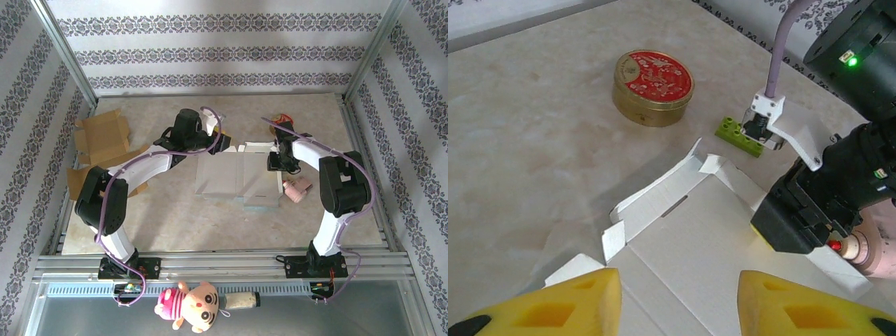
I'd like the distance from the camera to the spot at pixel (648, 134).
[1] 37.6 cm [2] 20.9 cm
1

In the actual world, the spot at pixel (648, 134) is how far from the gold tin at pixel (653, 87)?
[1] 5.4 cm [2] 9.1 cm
1

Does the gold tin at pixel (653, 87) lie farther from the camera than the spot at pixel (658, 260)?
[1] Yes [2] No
1

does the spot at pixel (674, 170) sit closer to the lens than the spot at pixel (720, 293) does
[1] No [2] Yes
1

